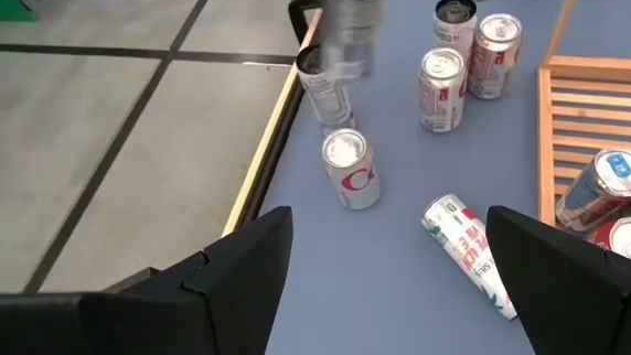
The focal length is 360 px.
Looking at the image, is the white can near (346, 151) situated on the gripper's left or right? Left for the white can near (346, 151).
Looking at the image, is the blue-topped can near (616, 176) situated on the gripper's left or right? Right for the blue-topped can near (616, 176).
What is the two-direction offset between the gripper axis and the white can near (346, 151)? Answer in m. It's 0.023 m left and 0.080 m down.
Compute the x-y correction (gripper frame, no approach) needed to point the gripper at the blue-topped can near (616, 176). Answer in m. Move 0.251 m right and 0.082 m down.
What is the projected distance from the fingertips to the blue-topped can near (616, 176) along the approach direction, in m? Looks like 0.235 m.
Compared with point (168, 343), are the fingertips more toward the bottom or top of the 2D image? The fingertips are closer to the top edge than point (168, 343).
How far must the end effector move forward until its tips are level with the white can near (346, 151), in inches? Approx. 12.2 in.
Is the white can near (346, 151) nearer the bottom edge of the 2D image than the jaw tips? No.
